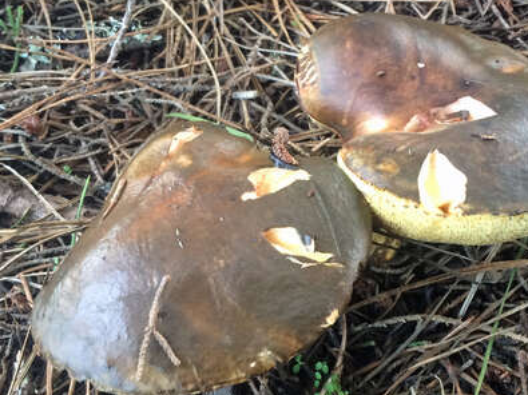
**What's the actual width across the olive-brown bolete cap seen at (203, 267)?**
0.112 meters

**Tell me the distance from the viewpoint to the olive-brown bolete cap seen at (203, 267).**
0.235 meters

